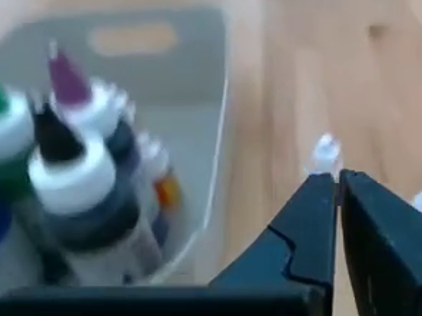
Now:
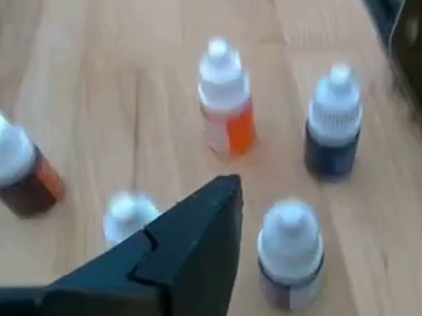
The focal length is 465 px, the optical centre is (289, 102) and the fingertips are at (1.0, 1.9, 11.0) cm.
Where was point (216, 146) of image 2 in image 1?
out of view
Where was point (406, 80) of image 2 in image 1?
out of view
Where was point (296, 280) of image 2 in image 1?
out of view
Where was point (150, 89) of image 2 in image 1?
[384, 142]
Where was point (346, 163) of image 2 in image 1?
out of view
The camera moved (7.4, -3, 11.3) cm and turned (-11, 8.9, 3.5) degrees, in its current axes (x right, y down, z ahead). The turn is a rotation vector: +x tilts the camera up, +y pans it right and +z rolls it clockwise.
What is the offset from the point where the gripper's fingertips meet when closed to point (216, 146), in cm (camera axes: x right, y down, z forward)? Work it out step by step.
Same point in image 1: out of view, so can't triangulate
Depth by eye ≈ 17.5 cm
Right of the camera = (x - centre x) · depth / focal length = (216 - 289) · 17.5 / 465 = -2.7 cm
Down from the camera = (y - centre y) · depth / focal length = (146 - 102) · 17.5 / 465 = 1.7 cm
Offset = (right, down, depth) - fingertips = (-2.7, 1.7, 17.5) - (1.0, 1.9, 11.0) = (-3.7, -0.2, 6.5) cm
Is that point where the fingertips would close? no
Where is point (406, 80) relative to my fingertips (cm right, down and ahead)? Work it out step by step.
Same point in image 1: out of view, so can't triangulate
Depth by eye ≈ 18.5 cm
Right of the camera = (x - centre x) · depth / focal length = (406 - 289) · 18.5 / 465 = 4.7 cm
Down from the camera = (y - centre y) · depth / focal length = (80 - 102) · 18.5 / 465 = -0.9 cm
Offset = (right, down, depth) - fingertips = (4.7, -0.9, 18.5) - (1.0, 1.9, 11.0) = (3.7, -2.8, 7.5) cm
Is that point where the fingertips would close? no
